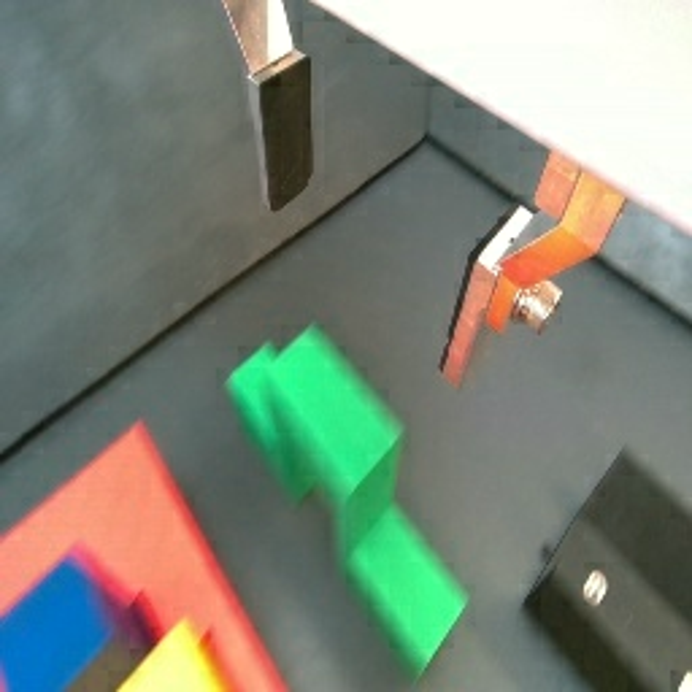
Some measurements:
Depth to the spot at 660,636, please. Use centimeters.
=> 22.5 centimeters
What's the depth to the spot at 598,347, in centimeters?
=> 32.7 centimeters
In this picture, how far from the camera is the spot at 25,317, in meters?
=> 0.282 meters
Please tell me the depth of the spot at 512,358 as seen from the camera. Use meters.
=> 0.322 meters
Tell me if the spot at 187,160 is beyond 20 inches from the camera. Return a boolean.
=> false
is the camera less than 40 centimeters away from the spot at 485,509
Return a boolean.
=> true
